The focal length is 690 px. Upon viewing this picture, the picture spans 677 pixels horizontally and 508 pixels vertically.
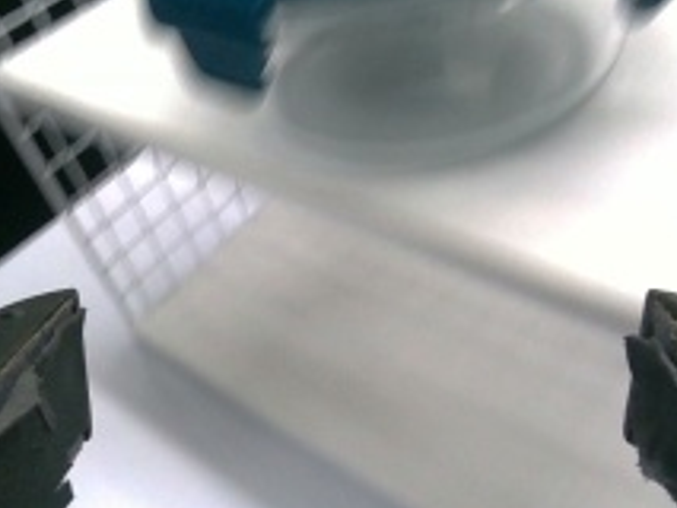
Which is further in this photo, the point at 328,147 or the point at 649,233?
the point at 328,147

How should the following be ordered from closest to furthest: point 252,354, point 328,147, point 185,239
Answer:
point 328,147 < point 252,354 < point 185,239

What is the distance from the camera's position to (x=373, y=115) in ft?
0.713

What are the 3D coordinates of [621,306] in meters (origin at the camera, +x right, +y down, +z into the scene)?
(0.063, 0.012, 0.158)

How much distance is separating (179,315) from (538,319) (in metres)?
0.223

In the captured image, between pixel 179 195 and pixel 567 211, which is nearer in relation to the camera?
pixel 567 211

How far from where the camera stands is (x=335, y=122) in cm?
22.1

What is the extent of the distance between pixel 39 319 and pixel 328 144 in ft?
0.467

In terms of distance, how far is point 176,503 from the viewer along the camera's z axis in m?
0.365

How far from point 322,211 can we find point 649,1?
0.101 metres

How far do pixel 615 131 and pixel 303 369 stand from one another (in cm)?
24.0

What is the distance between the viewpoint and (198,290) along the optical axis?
46.2cm

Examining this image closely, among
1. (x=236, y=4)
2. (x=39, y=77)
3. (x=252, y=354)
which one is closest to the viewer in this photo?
(x=236, y=4)

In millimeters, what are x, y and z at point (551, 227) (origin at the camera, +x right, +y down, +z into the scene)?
(53, -7, 178)

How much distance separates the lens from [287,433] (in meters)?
0.381

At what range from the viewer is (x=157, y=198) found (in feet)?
1.812

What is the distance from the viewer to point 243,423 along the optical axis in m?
0.394

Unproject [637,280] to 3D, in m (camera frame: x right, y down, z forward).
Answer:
(0.068, 0.006, 0.161)

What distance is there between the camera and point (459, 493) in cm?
32.4

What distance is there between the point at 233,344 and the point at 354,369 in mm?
80

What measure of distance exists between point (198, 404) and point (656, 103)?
0.984ft

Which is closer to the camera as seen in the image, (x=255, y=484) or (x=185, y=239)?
(x=255, y=484)

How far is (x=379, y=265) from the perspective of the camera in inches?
17.57
